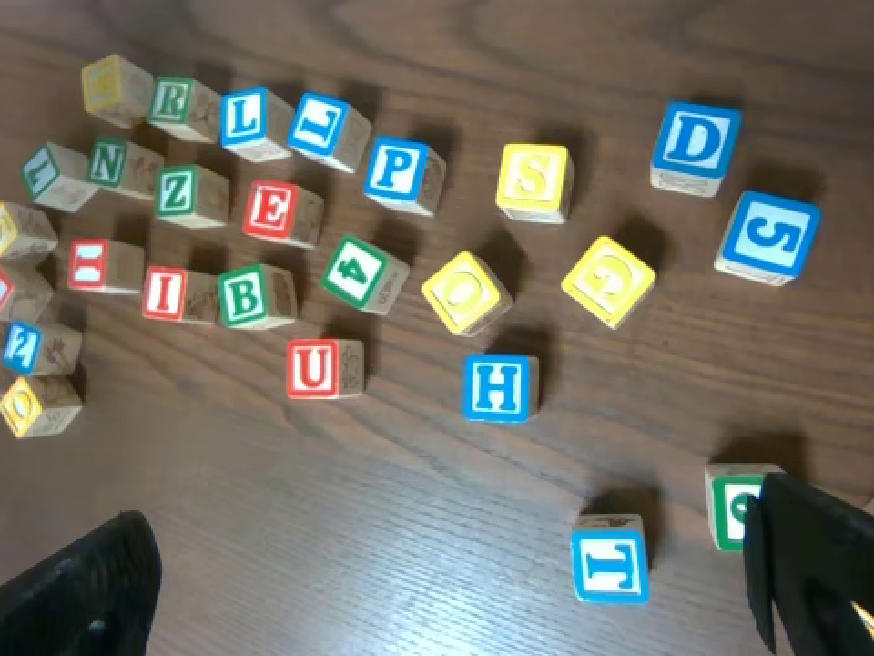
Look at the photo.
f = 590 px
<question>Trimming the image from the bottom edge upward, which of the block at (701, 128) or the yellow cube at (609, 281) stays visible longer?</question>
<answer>the block</answer>
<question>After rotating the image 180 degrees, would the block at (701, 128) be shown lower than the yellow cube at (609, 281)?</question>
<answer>yes</answer>
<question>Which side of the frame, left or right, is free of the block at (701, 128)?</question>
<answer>left</answer>
